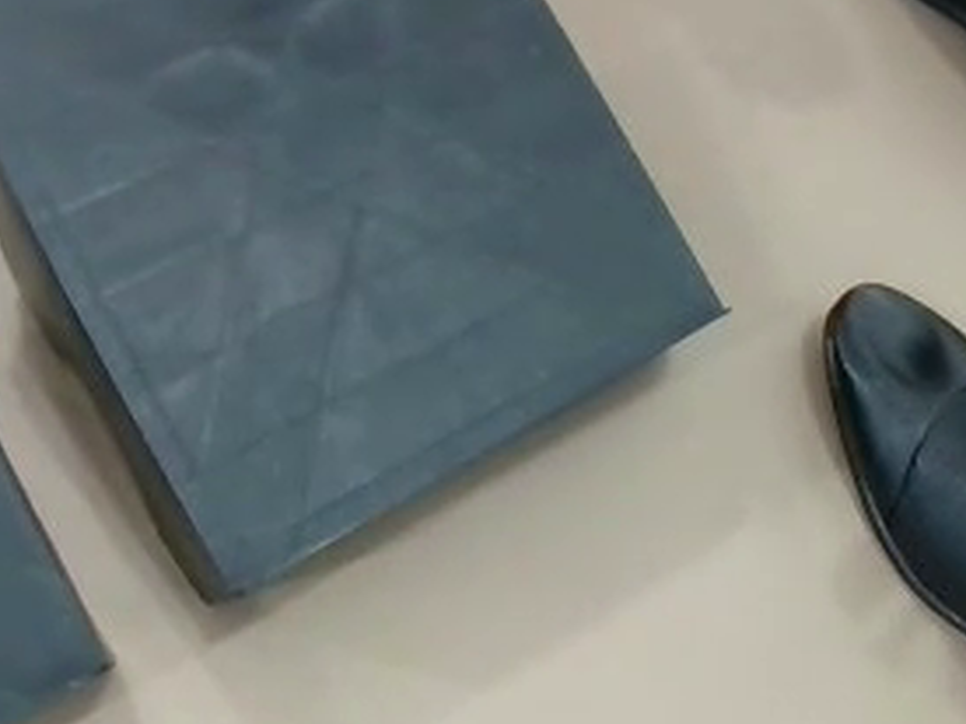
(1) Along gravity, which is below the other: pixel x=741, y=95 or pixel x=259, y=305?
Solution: pixel x=741, y=95
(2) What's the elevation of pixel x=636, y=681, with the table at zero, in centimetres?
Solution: 0.0
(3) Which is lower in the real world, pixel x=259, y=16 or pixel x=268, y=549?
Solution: pixel x=268, y=549
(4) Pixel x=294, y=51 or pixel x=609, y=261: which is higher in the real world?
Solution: pixel x=294, y=51
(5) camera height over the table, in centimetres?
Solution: 46.6
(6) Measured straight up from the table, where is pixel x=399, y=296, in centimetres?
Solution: 7.3
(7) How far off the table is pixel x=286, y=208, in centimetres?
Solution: 8.5
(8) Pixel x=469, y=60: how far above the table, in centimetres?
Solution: 9.0
